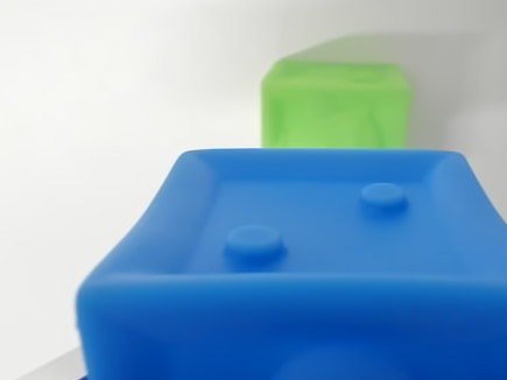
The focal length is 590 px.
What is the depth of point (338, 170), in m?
0.101
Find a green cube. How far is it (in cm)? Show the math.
Pixel: (317, 103)
Edges: (262, 103), (409, 103)
Apparent size = 409 - 262 = 147 px
Physical size ≈ 5.2 cm
Distance from the camera = focal length × physical size / apparent size = 590 × 5.2 / 147 = 20.9 cm
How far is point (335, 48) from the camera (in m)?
0.253
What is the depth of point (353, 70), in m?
0.243
